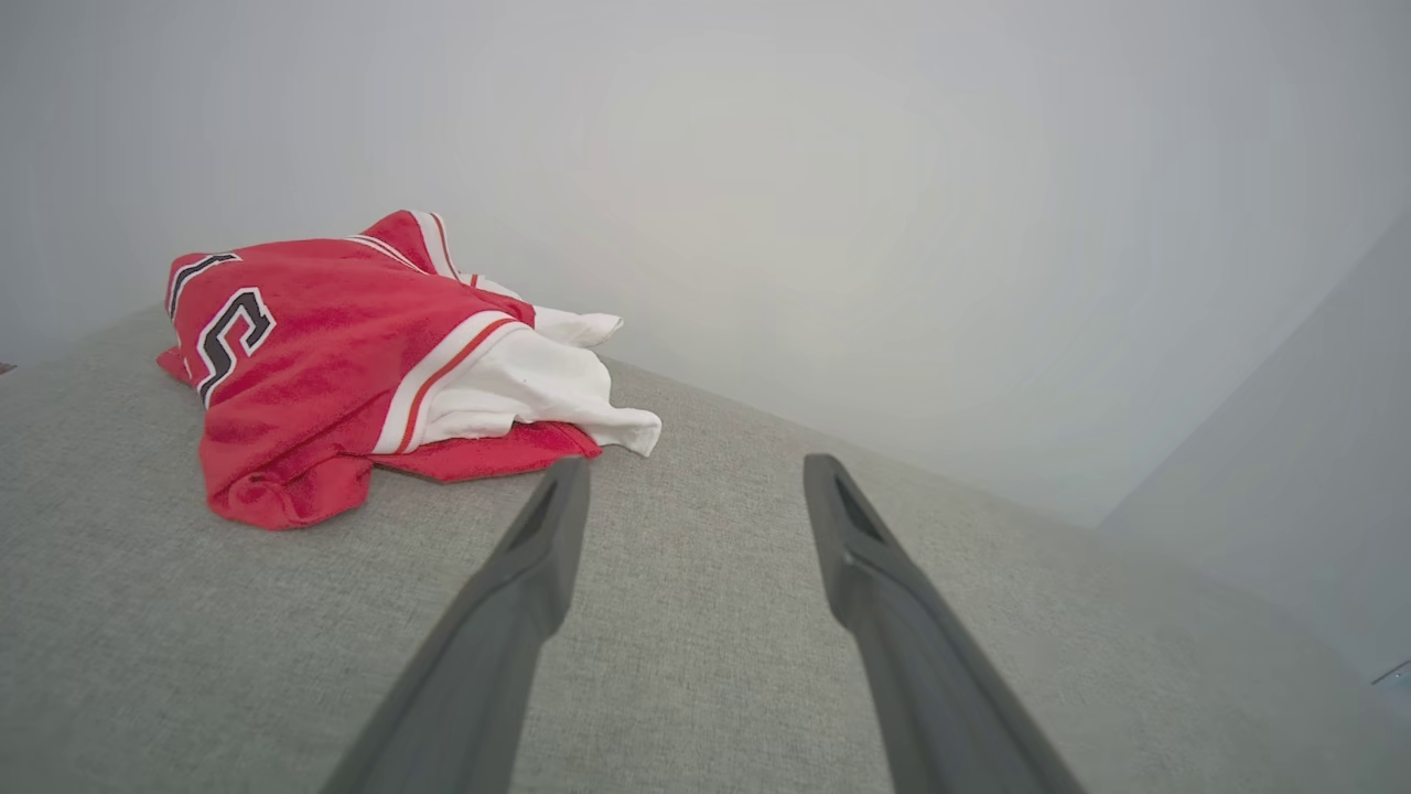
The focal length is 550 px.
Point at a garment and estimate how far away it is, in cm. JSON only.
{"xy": [354, 365], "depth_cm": 23.0}
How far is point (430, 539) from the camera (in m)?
0.232
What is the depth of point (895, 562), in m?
0.077
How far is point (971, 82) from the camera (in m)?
0.473
